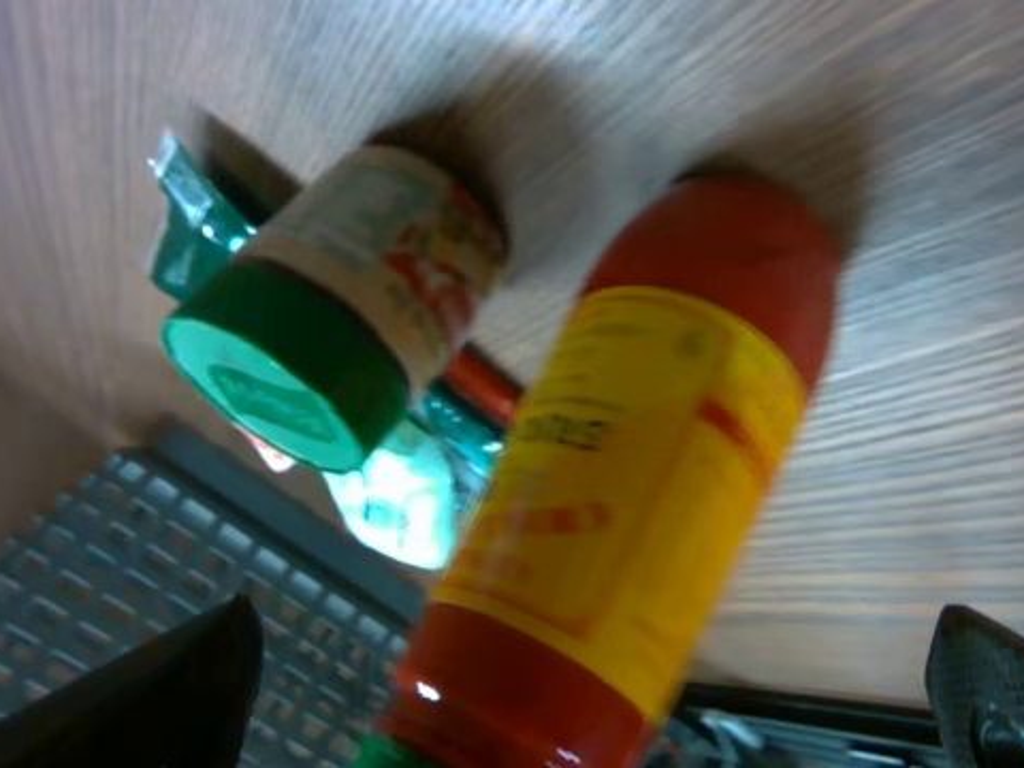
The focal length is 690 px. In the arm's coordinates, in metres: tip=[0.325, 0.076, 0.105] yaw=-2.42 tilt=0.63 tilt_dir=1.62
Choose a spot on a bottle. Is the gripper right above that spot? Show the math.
Bottle: at (651, 436)
Where the gripper would land: (780, 231)
Gap right in the image: about -0.008 m
Gap up in the image: about -0.012 m
Image right, in the arm's axes = (cos(yaw), sin(yaw)) = (cos(-2.42), sin(-2.42)) = (-0.751, -0.661)
Image up, in the arm's axes = (-sin(yaw), cos(yaw)) = (0.661, -0.751)
Move = gap right * image right + gap up * image up = -0.008 * (-0.751, -0.661) + (-0.012) * (0.661, -0.751) = (-0.002, 0.014) m
Goal = tip + move = (0.325, 0.076) + (-0.002, 0.014) = (0.323, 0.090) m
Length of the move = sqrt((-0.002)^2 + 0.014^2) = 0.014 m
Lined up (within 0.02 m)? 0.014 < 0.02, so yes
